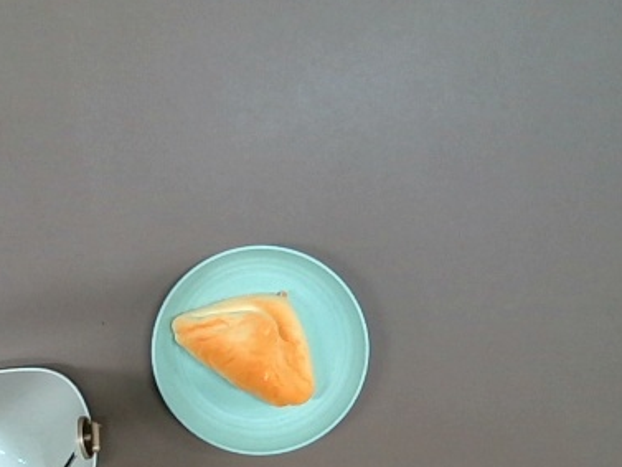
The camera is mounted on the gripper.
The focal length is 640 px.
(1) For a two-finger grasp, how wide is the plate at (223, 415) (inches)? No need to be exact. Leave out the unit.
Solution: 8
(2) What's the distance between the plate at (223, 415) and the toaster at (15, 434) (inches)? No need to be exact. Leave out the unit.
Solution: 8
